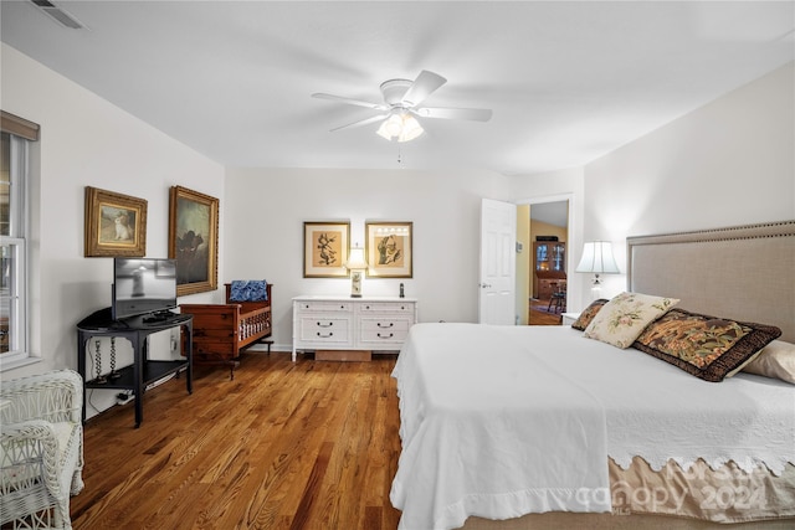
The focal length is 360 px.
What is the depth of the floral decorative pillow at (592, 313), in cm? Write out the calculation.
Endpoints: (601, 298), (576, 330)
Physical size ≈ 33.5 cm
Size in pixels = sqrt((601 - 576)^2 + (330 - 298)^2) = 41 px
Depth = focal length * physical size / size in pixels = 360 * 33.5 / 41 = 294.1 cm
